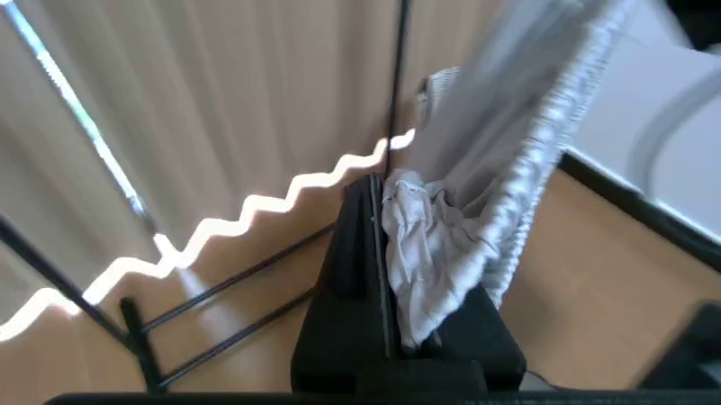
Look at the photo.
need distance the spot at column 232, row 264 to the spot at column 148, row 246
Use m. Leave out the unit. 0.234
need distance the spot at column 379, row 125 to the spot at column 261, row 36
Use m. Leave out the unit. 0.558
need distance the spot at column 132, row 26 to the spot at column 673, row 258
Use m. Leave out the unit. 1.606
